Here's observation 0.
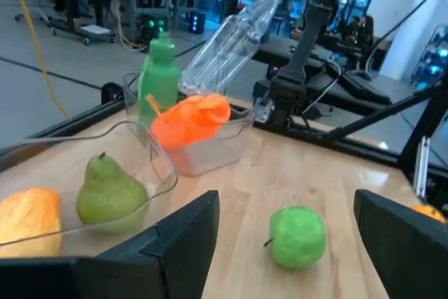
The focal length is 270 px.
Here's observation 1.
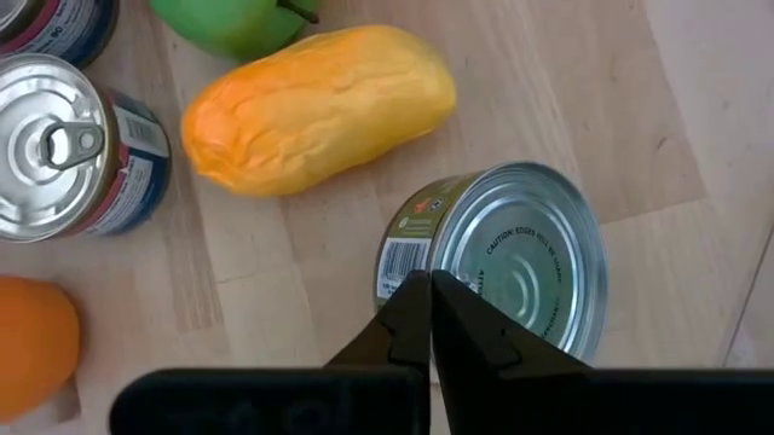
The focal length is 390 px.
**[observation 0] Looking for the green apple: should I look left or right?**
right

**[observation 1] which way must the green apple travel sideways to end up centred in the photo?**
right

